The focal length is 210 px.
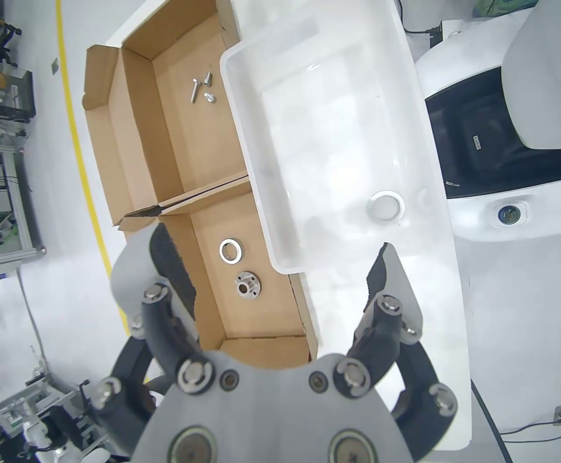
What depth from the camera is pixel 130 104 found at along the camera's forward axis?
37.1cm

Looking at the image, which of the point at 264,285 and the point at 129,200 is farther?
the point at 129,200

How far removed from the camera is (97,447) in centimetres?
240.1

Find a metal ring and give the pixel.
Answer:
[231, 251]

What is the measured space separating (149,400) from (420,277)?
0.35m

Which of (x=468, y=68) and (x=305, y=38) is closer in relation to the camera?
(x=305, y=38)

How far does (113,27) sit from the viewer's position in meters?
1.32

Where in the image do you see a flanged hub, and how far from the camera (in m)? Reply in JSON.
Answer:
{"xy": [247, 282], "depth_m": 0.400}

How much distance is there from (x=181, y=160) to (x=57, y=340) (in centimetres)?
355.6

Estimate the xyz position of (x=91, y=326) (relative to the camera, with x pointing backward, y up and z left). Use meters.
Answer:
(-2.027, -0.938, 1.862)

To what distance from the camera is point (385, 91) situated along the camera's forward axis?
28.0cm

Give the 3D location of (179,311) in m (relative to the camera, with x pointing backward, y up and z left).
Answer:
(-0.081, -0.030, 0.037)

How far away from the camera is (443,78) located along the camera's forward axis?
0.51m

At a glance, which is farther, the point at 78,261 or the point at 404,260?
the point at 78,261

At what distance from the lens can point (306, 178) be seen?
0.34 meters

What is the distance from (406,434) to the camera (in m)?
0.05

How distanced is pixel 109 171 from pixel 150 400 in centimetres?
63.0

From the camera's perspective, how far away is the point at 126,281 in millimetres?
84

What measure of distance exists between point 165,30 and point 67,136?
2.13 metres
